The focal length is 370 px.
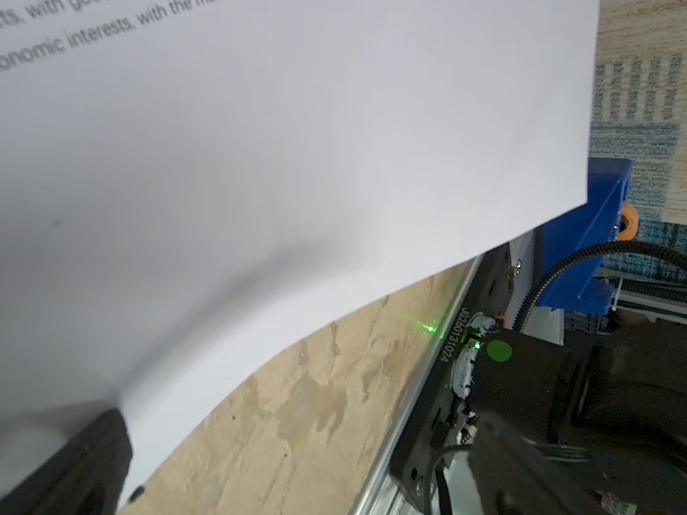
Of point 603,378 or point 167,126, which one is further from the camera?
point 603,378

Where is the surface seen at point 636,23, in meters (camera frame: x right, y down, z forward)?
(0.260, -0.197, 0.343)

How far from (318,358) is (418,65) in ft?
0.347

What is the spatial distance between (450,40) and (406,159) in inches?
1.51

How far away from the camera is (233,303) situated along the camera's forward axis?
0.343ft

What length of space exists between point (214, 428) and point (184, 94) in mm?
91

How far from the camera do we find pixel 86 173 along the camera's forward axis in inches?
2.72

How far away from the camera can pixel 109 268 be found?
3.01 inches

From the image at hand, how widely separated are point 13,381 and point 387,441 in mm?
183

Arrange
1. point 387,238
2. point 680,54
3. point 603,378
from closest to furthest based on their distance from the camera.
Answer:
point 387,238 → point 603,378 → point 680,54

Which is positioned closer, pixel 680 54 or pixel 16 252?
pixel 16 252

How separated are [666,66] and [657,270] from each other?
26.6 cm

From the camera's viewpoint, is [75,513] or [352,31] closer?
[75,513]

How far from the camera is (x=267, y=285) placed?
0.367 feet

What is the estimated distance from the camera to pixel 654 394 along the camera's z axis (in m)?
0.200

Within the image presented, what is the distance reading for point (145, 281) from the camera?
0.083m

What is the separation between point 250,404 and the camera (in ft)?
0.404

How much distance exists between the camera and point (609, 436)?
21.3 cm

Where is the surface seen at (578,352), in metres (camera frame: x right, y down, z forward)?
(0.142, 0.053, 0.247)

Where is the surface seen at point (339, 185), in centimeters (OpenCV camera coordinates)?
(-0.2, -2.2, 11.5)

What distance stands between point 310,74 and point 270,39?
0.046 feet

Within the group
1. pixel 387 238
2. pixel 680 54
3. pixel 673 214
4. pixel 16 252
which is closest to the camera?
pixel 16 252

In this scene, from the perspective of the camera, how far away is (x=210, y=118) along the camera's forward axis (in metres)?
0.085
